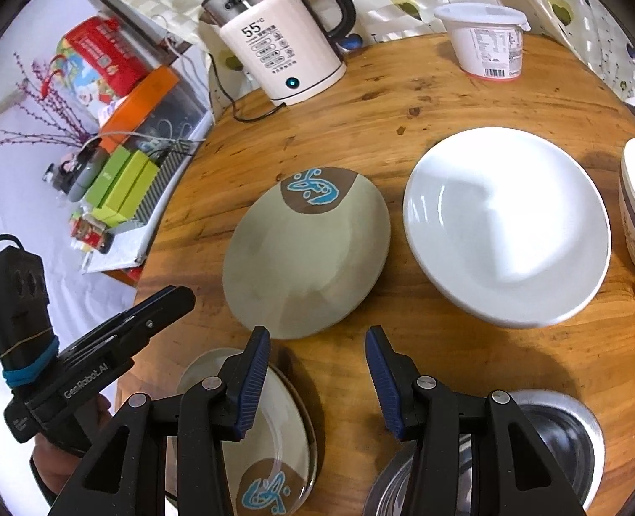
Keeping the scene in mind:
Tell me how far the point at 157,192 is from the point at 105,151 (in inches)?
8.81

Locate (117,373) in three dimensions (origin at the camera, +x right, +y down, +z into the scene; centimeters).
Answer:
(-10.2, 5.8, 9.3)

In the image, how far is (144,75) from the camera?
17.04 inches

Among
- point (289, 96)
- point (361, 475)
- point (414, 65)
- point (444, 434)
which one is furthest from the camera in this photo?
point (289, 96)

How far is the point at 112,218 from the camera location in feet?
1.552

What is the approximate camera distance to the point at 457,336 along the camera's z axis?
0.133 m

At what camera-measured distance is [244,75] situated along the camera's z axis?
1.702 feet

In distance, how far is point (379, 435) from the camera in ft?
0.417

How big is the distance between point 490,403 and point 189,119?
0.788 metres

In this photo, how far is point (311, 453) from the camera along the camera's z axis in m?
0.121

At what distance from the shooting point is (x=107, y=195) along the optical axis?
1.384ft

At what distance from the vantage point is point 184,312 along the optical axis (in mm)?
157

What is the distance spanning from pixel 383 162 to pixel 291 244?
11.1cm

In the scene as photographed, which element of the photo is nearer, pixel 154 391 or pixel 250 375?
pixel 250 375

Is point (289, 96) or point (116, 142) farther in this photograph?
point (116, 142)

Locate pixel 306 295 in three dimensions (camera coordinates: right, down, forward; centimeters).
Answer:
(-0.8, 2.8, 18.7)

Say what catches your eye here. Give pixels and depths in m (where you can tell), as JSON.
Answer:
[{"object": "beige plate", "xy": [307, 254], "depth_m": 0.204}, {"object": "steel bowl", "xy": [559, 435]}, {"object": "white tub", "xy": [488, 43]}, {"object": "electric kettle", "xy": [282, 52], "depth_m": 0.278}]

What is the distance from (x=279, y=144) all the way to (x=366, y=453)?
1.116ft
